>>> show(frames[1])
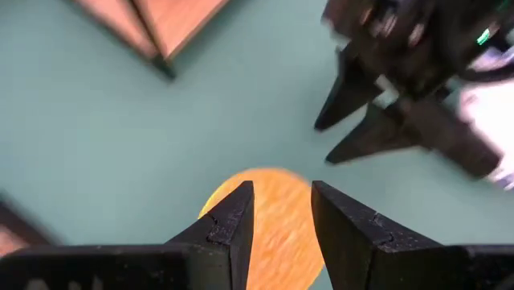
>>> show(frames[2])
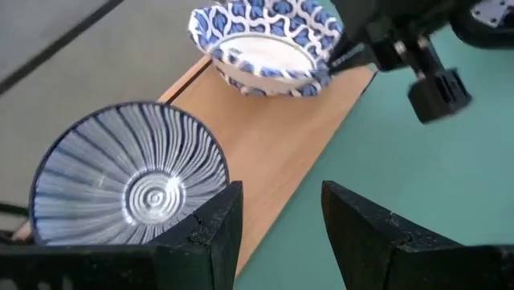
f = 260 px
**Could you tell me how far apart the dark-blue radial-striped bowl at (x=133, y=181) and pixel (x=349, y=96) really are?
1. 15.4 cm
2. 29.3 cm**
2

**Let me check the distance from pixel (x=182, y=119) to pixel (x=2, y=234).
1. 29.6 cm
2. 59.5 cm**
1

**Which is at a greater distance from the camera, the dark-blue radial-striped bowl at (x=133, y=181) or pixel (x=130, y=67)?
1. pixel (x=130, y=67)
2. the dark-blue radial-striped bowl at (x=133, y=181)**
1

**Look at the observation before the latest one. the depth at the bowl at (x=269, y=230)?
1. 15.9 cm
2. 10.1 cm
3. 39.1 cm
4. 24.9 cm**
4

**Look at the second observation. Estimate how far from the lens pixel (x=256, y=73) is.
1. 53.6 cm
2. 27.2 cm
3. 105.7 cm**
2

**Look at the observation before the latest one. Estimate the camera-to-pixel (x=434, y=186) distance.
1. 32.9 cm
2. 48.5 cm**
1

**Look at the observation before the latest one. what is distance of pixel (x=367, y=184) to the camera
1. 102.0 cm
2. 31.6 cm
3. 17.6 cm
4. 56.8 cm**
2

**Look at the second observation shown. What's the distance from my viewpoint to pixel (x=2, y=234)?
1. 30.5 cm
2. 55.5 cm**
1

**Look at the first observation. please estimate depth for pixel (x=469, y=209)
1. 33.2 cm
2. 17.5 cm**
1

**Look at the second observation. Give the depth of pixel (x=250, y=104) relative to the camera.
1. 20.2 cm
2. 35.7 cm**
2

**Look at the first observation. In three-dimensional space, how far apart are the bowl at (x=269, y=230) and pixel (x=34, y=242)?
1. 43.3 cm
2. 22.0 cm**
2

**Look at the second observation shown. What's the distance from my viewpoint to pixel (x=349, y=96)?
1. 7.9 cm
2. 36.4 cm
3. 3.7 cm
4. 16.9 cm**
2

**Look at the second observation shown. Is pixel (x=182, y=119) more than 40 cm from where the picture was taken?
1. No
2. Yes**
1

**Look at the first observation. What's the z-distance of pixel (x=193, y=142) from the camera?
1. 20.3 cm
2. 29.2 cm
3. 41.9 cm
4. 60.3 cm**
2

